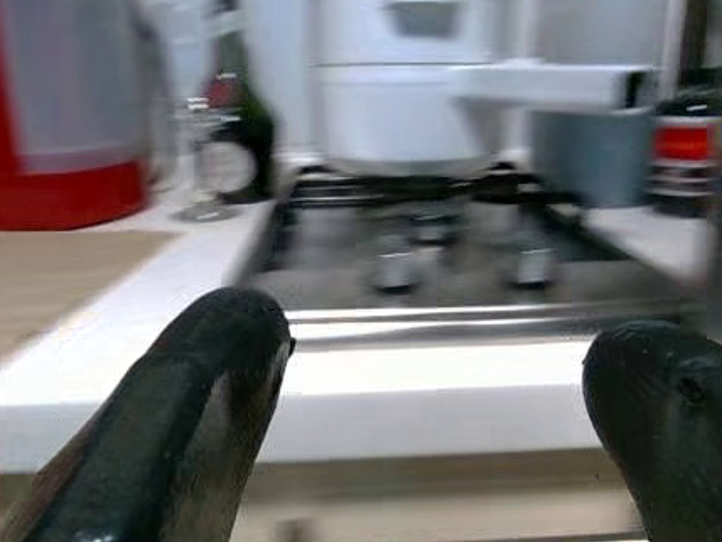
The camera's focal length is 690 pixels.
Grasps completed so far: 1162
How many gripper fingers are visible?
Two
Please report the distance between the lens and the white counter at pixel (59,397). Answer in inches. Answer in a sentence.
The range from the camera to the white counter at pixel (59,397) is 12 inches.
Which has the larger distance to the camera, the white pot at pixel (409,90) or the spot at pixel (635,433)? Answer in a sentence.
From the camera's viewpoint, the farther of the white pot at pixel (409,90) and the spot at pixel (635,433) is the white pot at pixel (409,90).
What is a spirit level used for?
It is used to check whether a surface is level or upright.
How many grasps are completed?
1162 grasps
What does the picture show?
A blurry view of a kitchen counter with a white pot on a stove, bottles nearby, and two dark gripper fingers in front.
